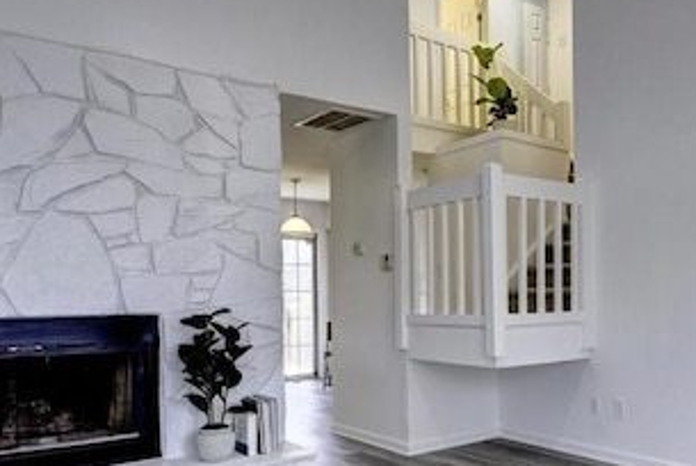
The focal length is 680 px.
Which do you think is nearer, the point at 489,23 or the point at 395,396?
the point at 395,396

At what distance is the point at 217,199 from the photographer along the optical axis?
14.5 feet

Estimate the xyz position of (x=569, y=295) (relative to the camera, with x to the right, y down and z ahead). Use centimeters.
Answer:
(154, 43, 452)

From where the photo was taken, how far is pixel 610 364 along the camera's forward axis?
433cm

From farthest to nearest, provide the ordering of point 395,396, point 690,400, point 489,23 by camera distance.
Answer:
1. point 489,23
2. point 395,396
3. point 690,400

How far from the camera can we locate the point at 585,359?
14.7 ft

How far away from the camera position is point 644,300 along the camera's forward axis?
13.5 feet

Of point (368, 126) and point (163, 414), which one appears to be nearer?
point (163, 414)

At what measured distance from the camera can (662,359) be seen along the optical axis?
3.97 meters

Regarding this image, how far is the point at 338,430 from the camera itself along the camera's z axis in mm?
5660

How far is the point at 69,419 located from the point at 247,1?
8.86ft

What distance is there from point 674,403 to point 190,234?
3139 mm

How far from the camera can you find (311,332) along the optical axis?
404 inches

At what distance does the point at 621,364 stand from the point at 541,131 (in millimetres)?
2820

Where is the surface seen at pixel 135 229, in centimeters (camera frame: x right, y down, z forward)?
(-115, 0, 415)

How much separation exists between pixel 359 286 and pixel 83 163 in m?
2.25

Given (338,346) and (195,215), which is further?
(338,346)

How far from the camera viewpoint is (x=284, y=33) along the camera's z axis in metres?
4.73

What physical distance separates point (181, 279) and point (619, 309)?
277 cm

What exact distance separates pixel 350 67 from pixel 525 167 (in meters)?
1.49

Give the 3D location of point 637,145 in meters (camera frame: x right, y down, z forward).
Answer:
(1.88, -0.57, 4.22)

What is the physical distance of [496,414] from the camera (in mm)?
5282

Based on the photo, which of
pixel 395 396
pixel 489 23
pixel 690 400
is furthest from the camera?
pixel 489 23
